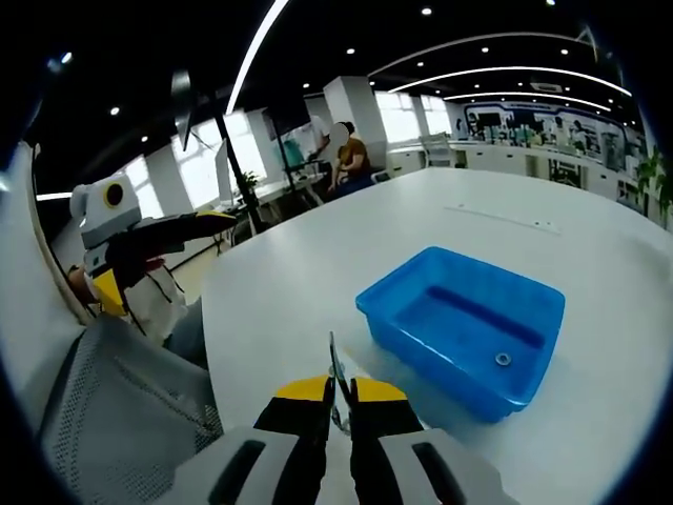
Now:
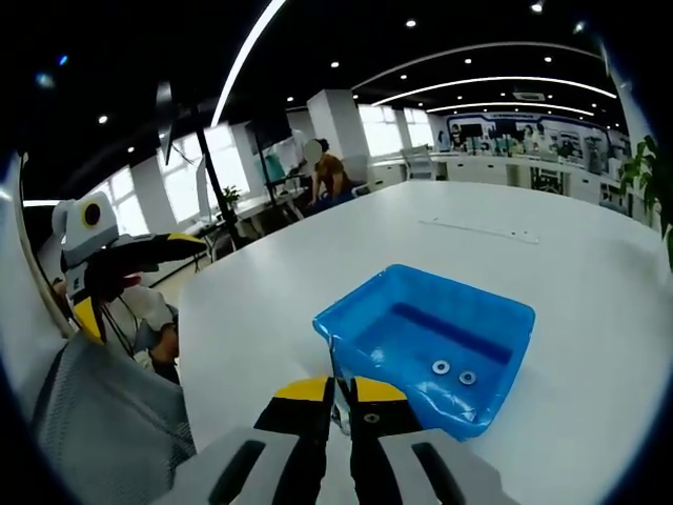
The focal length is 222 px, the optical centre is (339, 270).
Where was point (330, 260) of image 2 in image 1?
[359, 243]
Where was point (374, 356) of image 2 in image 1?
[416, 335]
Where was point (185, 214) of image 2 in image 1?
[202, 200]
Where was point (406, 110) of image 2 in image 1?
[423, 98]
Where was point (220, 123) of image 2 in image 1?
[235, 110]
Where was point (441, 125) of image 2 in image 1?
[458, 113]
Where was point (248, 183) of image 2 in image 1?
[265, 169]
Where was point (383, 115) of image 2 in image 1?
[400, 102]
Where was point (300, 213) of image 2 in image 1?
[319, 198]
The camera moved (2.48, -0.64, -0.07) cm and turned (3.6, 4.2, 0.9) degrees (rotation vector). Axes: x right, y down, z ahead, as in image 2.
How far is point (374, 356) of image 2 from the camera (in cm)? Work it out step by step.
In image 1: (416, 335)
Lens distortion: small
With the camera's turn undone = (416, 335) rotated by (-3.6, -4.2, -0.9) degrees = (401, 348)
Disparity in x = 401 - 374 = 27 px
Pixels from centre = 401 - 339 = 62 px
Depth = (focal length * move right - pixels from centre * move ahead) / disparity = (222 * 2.48 - 62 * (-0.07)) / 27 = (550.56 - (-4.34)) / 27 = 554.9 / 27 = 20.6 cm
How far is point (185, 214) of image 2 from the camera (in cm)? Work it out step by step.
In image 1: (202, 200)
Lens distortion: too large to triangulate
Depth by eye ~ 330.2 cm
